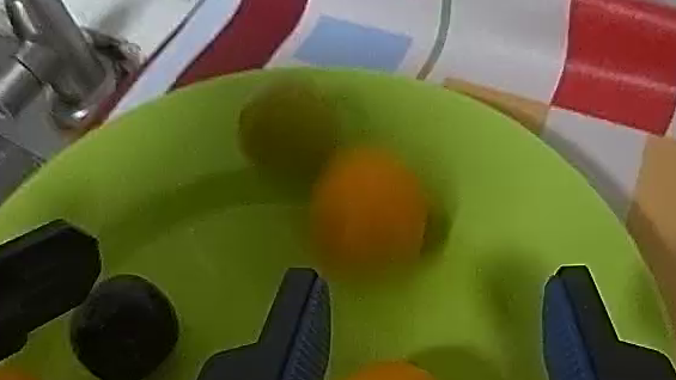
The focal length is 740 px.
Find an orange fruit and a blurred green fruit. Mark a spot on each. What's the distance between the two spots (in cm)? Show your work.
Orange fruit: at (366, 208), depth ≈ 19.0 cm
Blurred green fruit: at (288, 124), depth ≈ 21.7 cm
Offset across the image ≈ 3.3 cm
Depth offset = 21.7 - 19.0 = 2.7 cm
Distance = √(offset across the image² + depth offset²) = √(3.3² + 2.7²) = 4.3 cm
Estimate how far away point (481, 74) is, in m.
0.249
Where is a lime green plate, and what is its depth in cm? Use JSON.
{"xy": [544, 176], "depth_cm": 19.3}
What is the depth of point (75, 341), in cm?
17.3
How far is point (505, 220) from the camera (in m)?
0.191
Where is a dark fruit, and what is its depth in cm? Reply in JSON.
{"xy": [123, 325], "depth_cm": 17.3}
